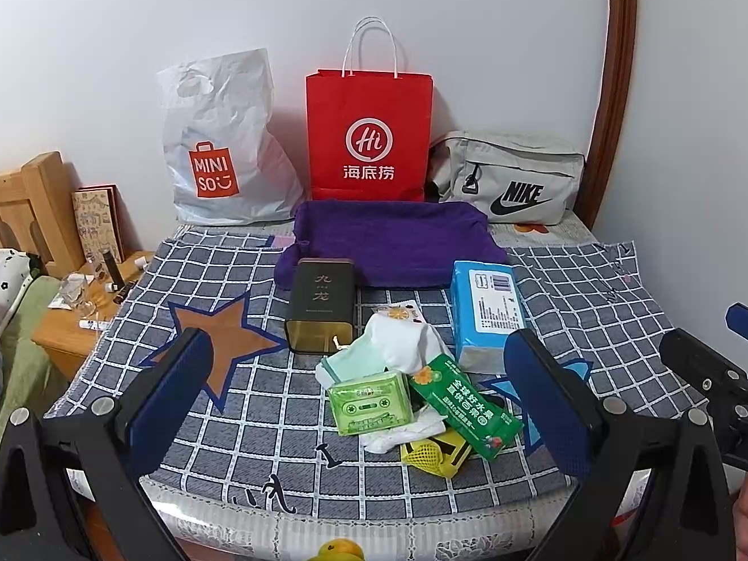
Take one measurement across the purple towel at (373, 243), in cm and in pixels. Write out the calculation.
True size ≈ 34.6 cm
Edge pixels: (292, 244), (495, 243)
Size in pixels = √((495 - 292)² + (244 - 243)²) = 203 px
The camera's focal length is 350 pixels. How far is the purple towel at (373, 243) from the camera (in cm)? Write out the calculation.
Distance from the camera = focal length · true size / size in pixels = 350 · 34.6 / 203 = 59.7 cm
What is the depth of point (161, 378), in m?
0.07
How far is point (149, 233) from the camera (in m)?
0.85
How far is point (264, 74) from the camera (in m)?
0.51
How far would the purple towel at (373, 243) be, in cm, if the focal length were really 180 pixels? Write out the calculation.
Distance from the camera = focal length · true size / size in pixels = 180 · 34.6 / 203 = 30.7 cm
